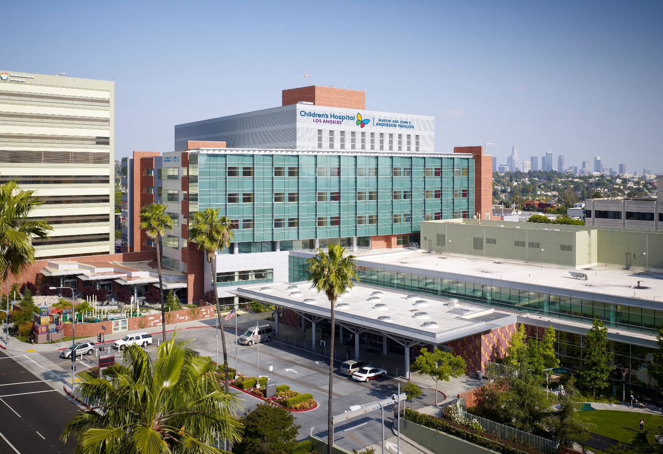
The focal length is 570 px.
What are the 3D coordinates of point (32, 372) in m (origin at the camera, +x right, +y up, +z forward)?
(-28.33, -13.82, 54.12)

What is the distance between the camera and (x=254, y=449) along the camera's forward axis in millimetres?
32031

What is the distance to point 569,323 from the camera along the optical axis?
168 feet

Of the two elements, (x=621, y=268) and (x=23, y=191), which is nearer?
(x=23, y=191)

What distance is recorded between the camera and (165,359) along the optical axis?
1599 cm

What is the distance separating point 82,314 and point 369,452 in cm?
4932

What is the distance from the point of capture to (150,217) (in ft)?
200

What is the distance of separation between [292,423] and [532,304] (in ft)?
95.1

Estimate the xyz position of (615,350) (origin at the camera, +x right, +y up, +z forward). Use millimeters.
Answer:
(23611, -10287, 47500)

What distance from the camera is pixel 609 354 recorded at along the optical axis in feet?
149

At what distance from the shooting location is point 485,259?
75.0m

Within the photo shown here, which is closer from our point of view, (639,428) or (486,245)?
(639,428)

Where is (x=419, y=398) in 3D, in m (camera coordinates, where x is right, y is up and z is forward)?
(6.99, -13.60, 45.19)

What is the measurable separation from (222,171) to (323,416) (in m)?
43.3

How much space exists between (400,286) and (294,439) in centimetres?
3493

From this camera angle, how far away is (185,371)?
16297 millimetres

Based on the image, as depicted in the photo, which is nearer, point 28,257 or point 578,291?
point 28,257

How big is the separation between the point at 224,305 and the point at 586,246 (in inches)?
1862

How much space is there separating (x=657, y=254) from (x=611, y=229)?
6.34 meters

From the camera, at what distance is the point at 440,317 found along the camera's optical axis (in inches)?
2092

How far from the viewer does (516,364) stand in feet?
147

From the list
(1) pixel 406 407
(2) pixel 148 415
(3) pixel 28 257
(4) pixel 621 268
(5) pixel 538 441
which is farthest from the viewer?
(4) pixel 621 268

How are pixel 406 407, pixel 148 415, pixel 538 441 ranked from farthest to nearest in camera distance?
1. pixel 406 407
2. pixel 538 441
3. pixel 148 415
